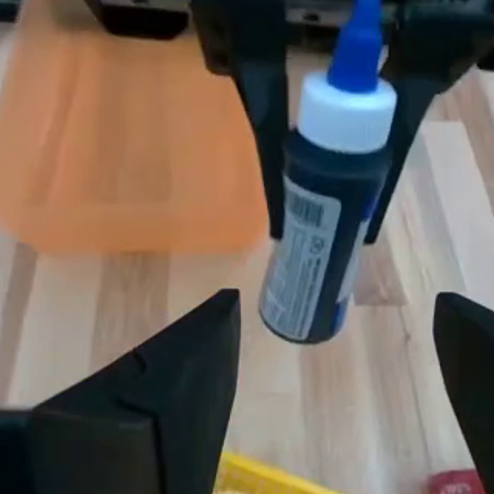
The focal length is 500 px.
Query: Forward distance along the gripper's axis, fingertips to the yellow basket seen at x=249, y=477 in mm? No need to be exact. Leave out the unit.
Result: 89
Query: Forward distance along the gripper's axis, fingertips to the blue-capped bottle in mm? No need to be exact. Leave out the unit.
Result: 48
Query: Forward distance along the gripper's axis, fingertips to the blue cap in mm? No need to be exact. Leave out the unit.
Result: 49
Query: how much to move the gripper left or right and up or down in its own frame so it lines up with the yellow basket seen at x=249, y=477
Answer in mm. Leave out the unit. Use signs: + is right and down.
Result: -32, 146
